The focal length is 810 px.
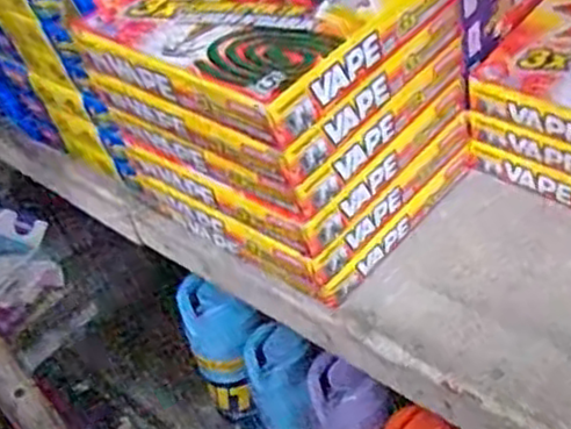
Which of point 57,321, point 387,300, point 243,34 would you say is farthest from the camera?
point 57,321

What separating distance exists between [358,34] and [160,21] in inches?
3.84

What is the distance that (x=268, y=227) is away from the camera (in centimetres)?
40.0

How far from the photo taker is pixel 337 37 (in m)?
0.353

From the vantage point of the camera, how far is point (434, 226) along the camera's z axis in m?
0.455

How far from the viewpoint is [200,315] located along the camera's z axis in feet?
2.074

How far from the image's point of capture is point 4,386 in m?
0.548

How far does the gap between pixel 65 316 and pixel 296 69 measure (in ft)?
1.062

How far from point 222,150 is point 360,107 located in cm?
6.7

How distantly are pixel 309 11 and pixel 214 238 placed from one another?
5.77 inches

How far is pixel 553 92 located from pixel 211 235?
0.201 meters

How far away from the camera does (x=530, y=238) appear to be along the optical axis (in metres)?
0.435

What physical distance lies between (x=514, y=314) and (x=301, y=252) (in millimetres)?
114

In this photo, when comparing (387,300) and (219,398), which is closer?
(387,300)

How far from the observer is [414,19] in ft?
1.245

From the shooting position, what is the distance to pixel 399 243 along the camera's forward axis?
1.469ft

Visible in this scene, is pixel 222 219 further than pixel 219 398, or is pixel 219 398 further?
pixel 219 398

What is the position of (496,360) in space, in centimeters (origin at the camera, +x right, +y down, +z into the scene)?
(10.4, 7.2, 38.5)

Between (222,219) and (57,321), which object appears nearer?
(222,219)

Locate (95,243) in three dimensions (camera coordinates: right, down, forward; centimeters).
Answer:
(-13.8, 2.2, 61.1)

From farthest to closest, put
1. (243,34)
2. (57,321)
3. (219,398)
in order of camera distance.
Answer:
(219,398), (57,321), (243,34)

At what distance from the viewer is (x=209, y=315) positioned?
24.88 inches

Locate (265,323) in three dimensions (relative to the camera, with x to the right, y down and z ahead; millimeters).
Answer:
(-15, 84, 619)
